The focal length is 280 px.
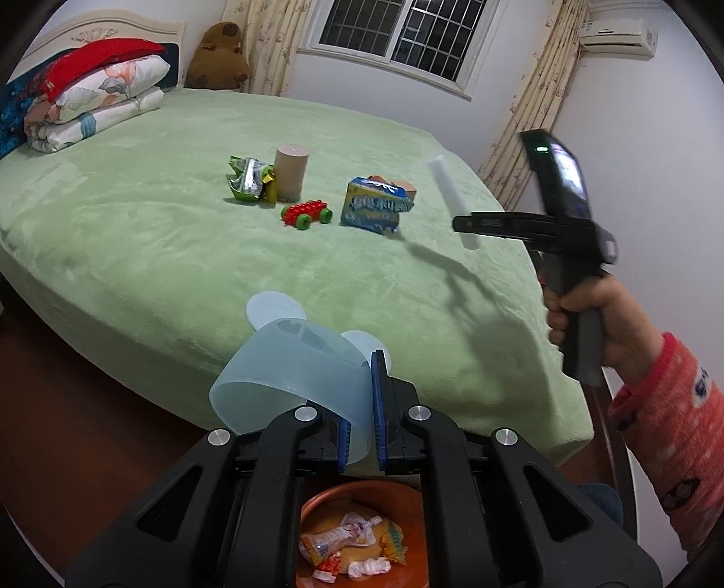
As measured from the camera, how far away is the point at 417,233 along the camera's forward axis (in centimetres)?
39.0

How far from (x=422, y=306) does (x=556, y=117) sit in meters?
2.64

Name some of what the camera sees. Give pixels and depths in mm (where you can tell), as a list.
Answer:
- bed [135,235]: 235 mm
- pale-blue cup [289,375]: 88 mm
- orange bin [362,493]

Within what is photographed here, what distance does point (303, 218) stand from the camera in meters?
0.31

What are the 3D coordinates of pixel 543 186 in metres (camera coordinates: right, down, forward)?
(0.146, -0.088, 0.180)

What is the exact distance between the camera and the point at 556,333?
0.669 ft

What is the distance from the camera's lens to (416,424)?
7.2 centimetres

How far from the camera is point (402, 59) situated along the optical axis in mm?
1826

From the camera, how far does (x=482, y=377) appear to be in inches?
9.27

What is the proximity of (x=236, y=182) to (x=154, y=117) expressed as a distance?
94.0cm

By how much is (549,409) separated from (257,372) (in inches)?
12.56

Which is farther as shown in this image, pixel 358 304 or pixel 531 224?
pixel 358 304

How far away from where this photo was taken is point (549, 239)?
176mm

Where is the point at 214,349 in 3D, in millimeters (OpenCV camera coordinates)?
(-126, 47, 208)

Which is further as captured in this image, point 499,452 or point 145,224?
point 145,224

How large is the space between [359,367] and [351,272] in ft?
0.61

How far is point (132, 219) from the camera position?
250 mm

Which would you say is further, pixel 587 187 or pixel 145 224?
pixel 587 187
